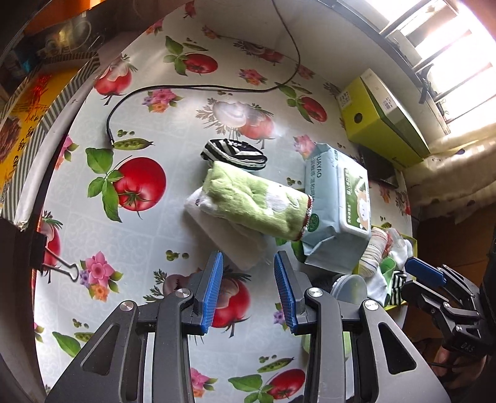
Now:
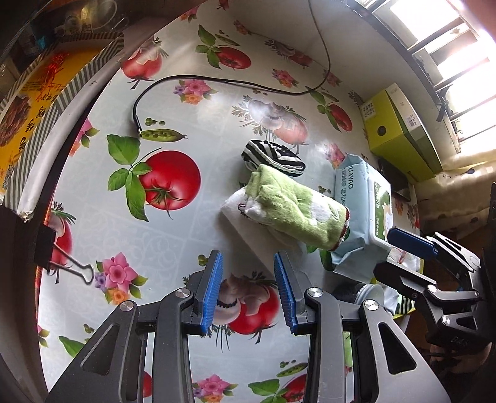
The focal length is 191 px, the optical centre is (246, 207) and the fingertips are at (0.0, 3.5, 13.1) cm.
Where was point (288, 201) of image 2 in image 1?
[239, 193]
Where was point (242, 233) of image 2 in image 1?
[205, 229]
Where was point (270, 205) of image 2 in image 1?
[220, 198]
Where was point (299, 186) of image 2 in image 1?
[254, 178]
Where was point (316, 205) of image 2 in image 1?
[271, 196]
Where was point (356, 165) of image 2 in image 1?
[325, 153]
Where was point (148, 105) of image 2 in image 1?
[120, 118]
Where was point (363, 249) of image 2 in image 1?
[335, 238]
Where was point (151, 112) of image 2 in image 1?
[122, 124]
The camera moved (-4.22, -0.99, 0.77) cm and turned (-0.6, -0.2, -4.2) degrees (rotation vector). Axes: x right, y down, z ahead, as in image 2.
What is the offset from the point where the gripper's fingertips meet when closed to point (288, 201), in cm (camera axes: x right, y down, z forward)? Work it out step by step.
Same point in image 1: (239, 193)
Lens distortion: small
With the camera's turn undone = (239, 193) rotated by (0.6, 0.2, 4.2) degrees = (241, 191)
Disparity in x = 241 - 288 = -47 px
Pixels from centre = 241 - 246 = -5 px
Depth = (focal length * move right - pixels from centre * move ahead) / disparity = (191 * (-4.22) - (-5) * 0.77) / (-47) = (-806.02 - (-3.85)) / (-47) = -802.17 / (-47) = 17.1 cm
Right of the camera = (x - centre x) * depth / focal length = (288 - 246) * 17.1 / 191 = 3.8 cm
Down from the camera = (y - centre y) * depth / focal length = (201 - 207) * 17.1 / 191 = -0.5 cm
From the fingertips = (right, down, depth) - fingertips = (3.8, -0.5, 17.1) - (0.0, 3.5, 13.1) = (3.8, -4.0, 4.0) cm
Between the fingers? no
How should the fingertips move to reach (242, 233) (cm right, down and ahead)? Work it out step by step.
Same point in image 1: (205, 229)
Lens distortion: small
With the camera's turn undone = (205, 229) rotated by (0.6, 0.2, 4.2) degrees = (204, 224)
Disparity in x = 204 - 242 = -38 px
Pixels from centre = 204 - 246 = -42 px
Depth = (focal length * move right - pixels from centre * move ahead) / disparity = (191 * (-4.22) - (-42) * 0.77) / (-38) = (-806.02 - (-32.34)) / (-38) = -773.68 / (-38) = 20.4 cm
Right of the camera = (x - centre x) * depth / focal length = (242 - 246) * 20.4 / 191 = -0.4 cm
Down from the camera = (y - centre y) * depth / focal length = (233 - 207) * 20.4 / 191 = 2.8 cm
From the fingertips = (right, down, depth) - fingertips = (-0.4, 2.8, 20.4) - (0.0, 3.5, 13.1) = (-0.4, -0.7, 7.3) cm
Between the fingers? no
